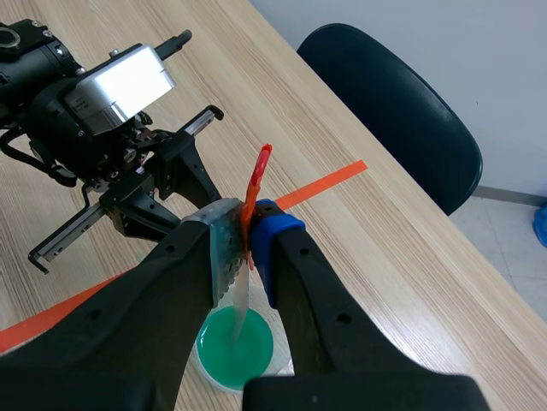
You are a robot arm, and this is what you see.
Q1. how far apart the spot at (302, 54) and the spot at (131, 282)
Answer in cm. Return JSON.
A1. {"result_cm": 68.7}

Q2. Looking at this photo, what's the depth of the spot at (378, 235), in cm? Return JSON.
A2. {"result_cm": 49.2}

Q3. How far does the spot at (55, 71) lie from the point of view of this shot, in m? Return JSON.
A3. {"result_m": 0.210}

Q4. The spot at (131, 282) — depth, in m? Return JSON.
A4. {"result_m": 0.074}

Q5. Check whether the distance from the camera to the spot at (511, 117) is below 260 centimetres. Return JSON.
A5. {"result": true}

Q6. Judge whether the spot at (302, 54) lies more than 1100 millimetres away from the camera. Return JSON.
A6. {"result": false}

